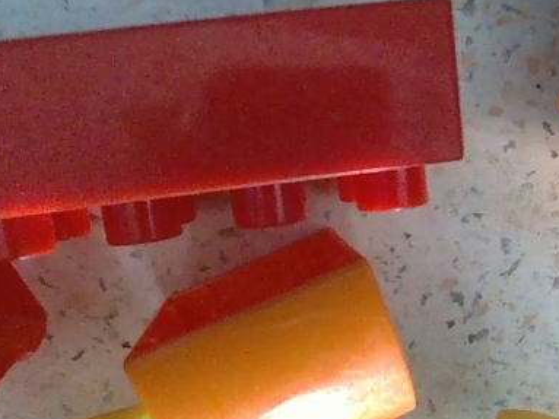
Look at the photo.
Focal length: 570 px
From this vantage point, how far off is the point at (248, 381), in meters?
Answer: 0.075 m
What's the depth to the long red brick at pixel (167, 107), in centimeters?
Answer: 6.4 cm
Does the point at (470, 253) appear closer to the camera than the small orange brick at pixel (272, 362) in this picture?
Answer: No
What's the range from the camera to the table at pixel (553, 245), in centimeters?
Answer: 9.9 cm
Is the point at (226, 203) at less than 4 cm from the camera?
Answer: No
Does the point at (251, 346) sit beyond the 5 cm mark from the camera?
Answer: Yes
